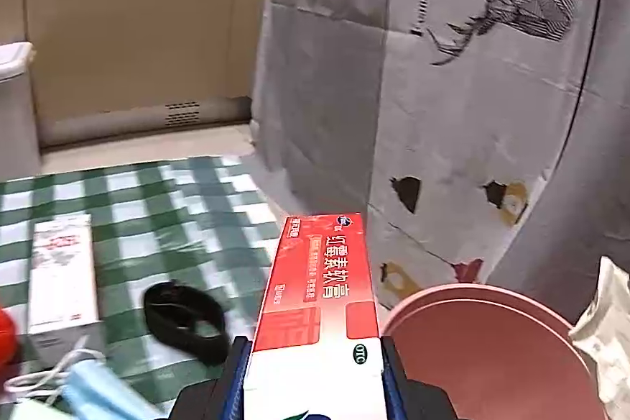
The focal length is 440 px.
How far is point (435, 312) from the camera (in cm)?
43.0
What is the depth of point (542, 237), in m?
0.417
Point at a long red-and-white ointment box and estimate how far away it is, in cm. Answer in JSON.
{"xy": [312, 384], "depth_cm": 9.9}
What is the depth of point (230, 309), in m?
0.323
